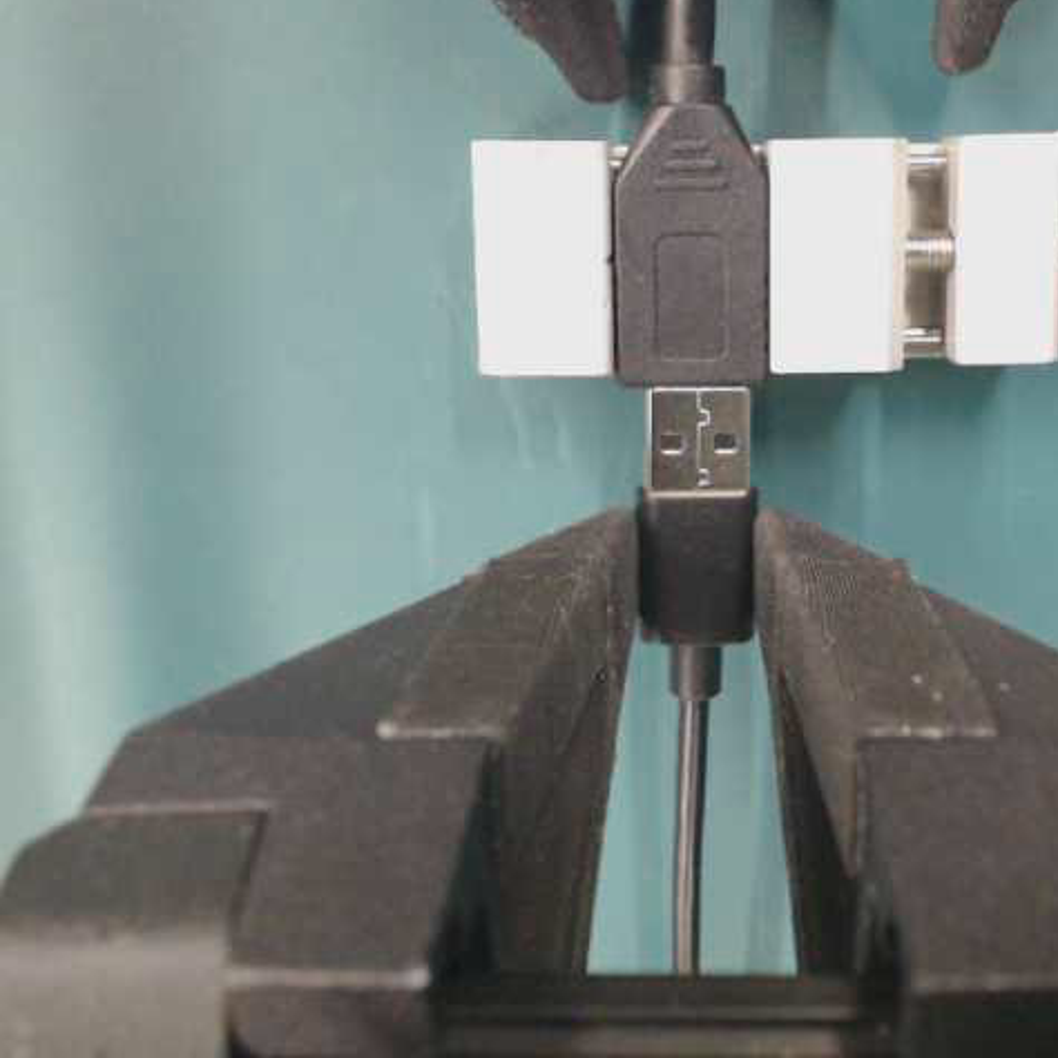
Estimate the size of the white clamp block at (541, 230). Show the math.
True span ≈ 2.7 cm
Edges: (540, 140), (544, 375)
Span in the image = sqrt((544 - 540)^2 + (375 - 140)^2) = 235 px
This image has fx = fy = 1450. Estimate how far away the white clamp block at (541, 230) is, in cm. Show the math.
Distance from the camera = focal length * true span / span in the image = 1450 * 2.7 / 235 = 16.7 cm
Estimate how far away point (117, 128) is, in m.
0.173
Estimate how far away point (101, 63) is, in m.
0.171
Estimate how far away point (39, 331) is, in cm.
17.7
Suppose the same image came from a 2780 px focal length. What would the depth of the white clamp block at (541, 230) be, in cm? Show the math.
Distance from the camera = focal length * true span / span in the image = 2780 * 2.7 / 235 = 31.9 cm
